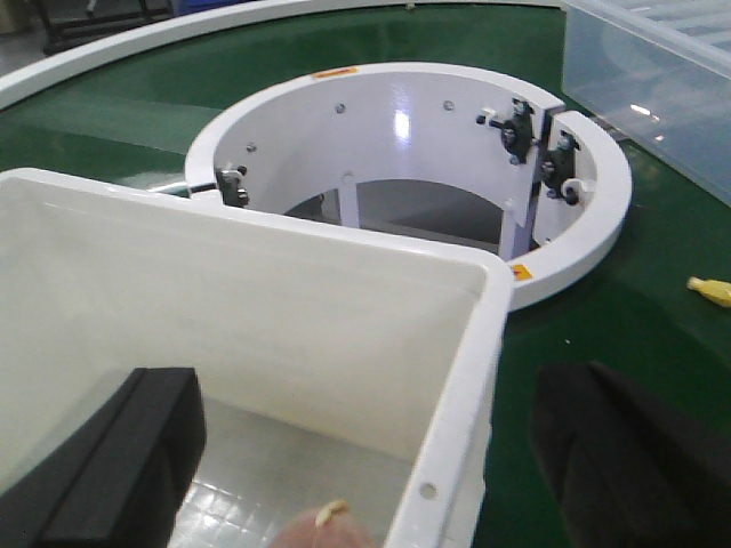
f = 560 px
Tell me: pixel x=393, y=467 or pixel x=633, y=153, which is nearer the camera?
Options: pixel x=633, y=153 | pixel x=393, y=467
pixel x=393, y=467
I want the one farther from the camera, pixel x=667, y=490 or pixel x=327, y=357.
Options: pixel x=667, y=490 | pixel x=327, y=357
pixel x=327, y=357
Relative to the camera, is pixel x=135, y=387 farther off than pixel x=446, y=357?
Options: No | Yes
No
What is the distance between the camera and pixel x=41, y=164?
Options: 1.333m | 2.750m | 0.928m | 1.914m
0.928m
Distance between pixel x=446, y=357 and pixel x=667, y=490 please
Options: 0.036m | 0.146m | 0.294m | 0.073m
0.294m
